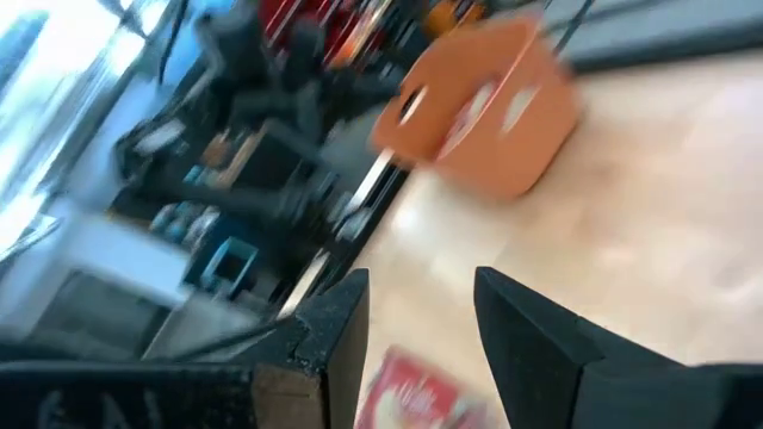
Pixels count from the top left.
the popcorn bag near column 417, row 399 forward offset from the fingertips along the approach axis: 0.202 metres
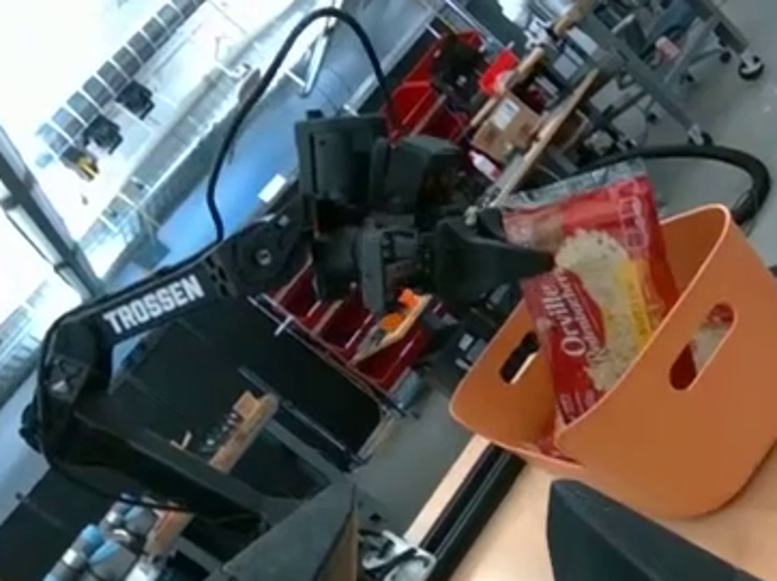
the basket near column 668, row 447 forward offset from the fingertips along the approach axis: 0.270 metres
